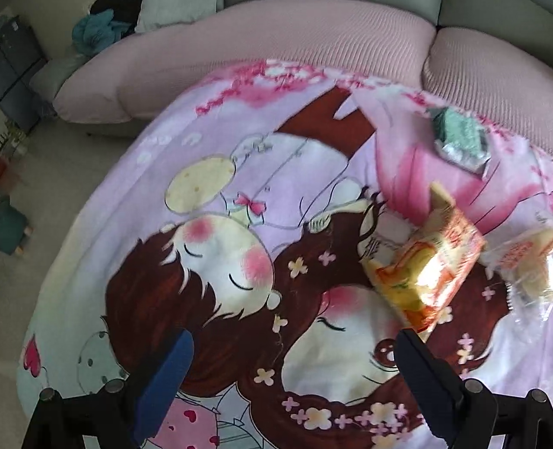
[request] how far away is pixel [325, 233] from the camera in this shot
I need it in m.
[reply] 0.190 meters, roughly.
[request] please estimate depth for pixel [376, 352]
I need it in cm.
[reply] Approximately 14.6 centimeters.
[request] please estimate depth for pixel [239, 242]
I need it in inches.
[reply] The depth is 7.7 inches.
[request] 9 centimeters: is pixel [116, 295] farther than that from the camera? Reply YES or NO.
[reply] YES
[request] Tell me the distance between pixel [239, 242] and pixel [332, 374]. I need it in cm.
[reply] The distance is about 11.3 centimeters.
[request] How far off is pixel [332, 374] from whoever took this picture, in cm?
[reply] Roughly 14.5 centimeters from the viewpoint.
